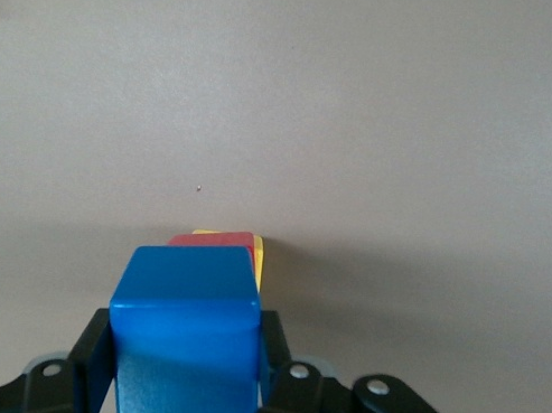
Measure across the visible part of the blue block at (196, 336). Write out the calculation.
Real size ≈ 4.7 cm
Opposite edges: (114, 343), (259, 332)
Size in the image = √((259 − 114)² + (343 − 332)²) = 145 px
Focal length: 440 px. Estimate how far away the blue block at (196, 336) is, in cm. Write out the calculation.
Distance from the camera = focal length × real size / size in the image = 440 × 4.7 / 145 = 14.3 cm
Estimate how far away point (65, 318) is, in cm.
33.0
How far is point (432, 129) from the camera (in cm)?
30.4
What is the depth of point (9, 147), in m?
0.328
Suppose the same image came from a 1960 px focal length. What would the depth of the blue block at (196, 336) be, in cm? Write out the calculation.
Distance from the camera = focal length × real size / size in the image = 1960 × 4.7 / 145 = 63.5 cm
